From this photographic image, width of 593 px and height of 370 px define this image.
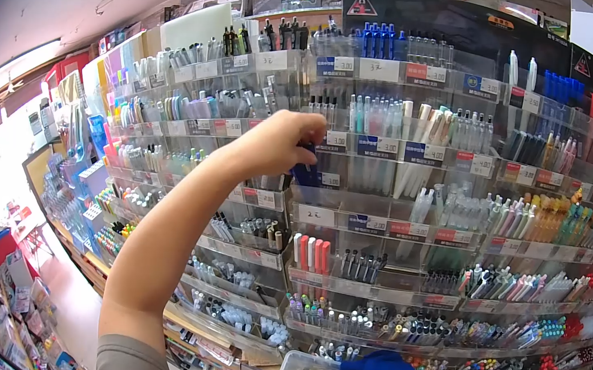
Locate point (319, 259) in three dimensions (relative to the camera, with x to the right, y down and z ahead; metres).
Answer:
(0.034, 0.115, 0.378)

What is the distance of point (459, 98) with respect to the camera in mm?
324

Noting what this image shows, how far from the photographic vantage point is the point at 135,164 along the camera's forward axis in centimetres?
51.6

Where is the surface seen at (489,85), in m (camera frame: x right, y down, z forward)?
(0.256, -0.142, 0.249)

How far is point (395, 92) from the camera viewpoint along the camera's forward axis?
33.8 cm

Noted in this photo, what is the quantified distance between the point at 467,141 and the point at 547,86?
18.7cm

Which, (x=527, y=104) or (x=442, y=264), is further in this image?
(x=442, y=264)

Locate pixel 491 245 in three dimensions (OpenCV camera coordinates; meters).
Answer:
(0.279, 0.085, 0.275)

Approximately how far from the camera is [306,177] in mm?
353

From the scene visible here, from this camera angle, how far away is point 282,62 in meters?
0.355

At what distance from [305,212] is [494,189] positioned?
293 mm

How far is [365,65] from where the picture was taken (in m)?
0.310

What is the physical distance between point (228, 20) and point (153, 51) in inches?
9.87

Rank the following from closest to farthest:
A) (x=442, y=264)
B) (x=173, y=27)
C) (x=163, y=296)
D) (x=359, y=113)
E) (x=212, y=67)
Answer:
(x=163, y=296), (x=359, y=113), (x=442, y=264), (x=212, y=67), (x=173, y=27)

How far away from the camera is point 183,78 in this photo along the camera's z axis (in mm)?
439

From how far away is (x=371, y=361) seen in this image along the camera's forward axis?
355 mm

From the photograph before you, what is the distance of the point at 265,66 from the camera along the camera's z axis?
367mm

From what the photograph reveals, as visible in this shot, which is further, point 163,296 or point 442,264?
point 442,264

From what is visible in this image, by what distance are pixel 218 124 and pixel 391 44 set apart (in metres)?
0.298

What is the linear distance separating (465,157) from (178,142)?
0.526m

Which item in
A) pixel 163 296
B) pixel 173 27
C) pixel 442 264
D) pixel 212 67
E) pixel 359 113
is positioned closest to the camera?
pixel 163 296

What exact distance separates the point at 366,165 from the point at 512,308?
35.0 cm

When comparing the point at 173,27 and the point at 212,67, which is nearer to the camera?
the point at 212,67
